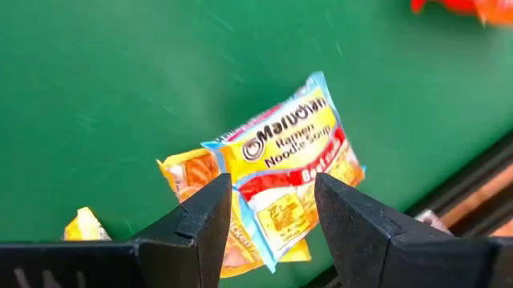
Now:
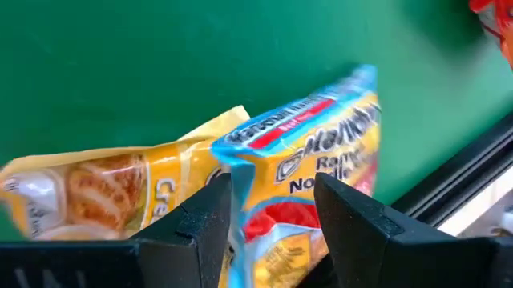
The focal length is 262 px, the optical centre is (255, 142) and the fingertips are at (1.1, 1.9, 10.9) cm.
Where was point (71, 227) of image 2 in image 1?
[189, 187]
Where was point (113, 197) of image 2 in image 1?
[204, 172]
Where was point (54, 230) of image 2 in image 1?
[184, 188]
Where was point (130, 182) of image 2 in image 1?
[210, 164]
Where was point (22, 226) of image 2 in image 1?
[173, 188]
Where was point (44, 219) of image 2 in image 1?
[180, 184]
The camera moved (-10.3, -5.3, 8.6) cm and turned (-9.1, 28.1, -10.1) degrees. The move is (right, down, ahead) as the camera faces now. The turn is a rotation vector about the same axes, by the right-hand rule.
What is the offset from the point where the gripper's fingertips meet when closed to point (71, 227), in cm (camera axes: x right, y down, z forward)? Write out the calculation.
In image 1: (189, 187)
Lens distortion: small
Corrected for the turn = (189, 187) rotated by (9.1, -28.1, 10.1) degrees = (14, 122)
Disparity in y = 122 - 227 = -105 px
Pixels from centre = 122 - 142 = -20 px
Depth = (focal length * move down - pixels from centre * move ahead) / disparity = (262 * (-5.3) - (-20) * 8.6) / (-105) = (-1388.6 - (-172)) / (-105) = -1216.6 / (-105) = 11.6 cm
Right of the camera = (x - centre x) * depth / focal length = (71 - 255) * 11.6 / 262 = -8.1 cm
Down from the camera = (y - centre y) * depth / focal length = (227 - 142) * 11.6 / 262 = 3.8 cm
From the fingertips = (right, down, depth) - fingertips = (-8.1, 3.8, 11.6) - (1.1, 1.9, 10.9) = (-9.2, 1.9, 0.7) cm
Between the fingers? no
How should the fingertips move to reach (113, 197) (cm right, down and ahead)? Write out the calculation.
In image 1: (204, 172)
Lens distortion: small
Corrected for the turn = (204, 172) rotated by (9.1, -28.1, 10.1) degrees = (41, 106)
Disparity in y = 106 - 197 = -91 px
Pixels from centre = 106 - 142 = -36 px
Depth = (focal length * move down - pixels from centre * move ahead) / disparity = (262 * (-5.3) - (-36) * 8.6) / (-91) = (-1388.6 - (-309.6)) / (-91) = -1079 / (-91) = 11.9 cm
Right of the camera = (x - centre x) * depth / focal length = (113 - 255) * 11.9 / 262 = -6.4 cm
Down from the camera = (y - centre y) * depth / focal length = (197 - 142) * 11.9 / 262 = 2.5 cm
From the fingertips = (right, down, depth) - fingertips = (-6.4, 2.5, 11.9) - (1.1, 1.9, 10.9) = (-7.5, 0.6, 1.0) cm
Between the fingers? no
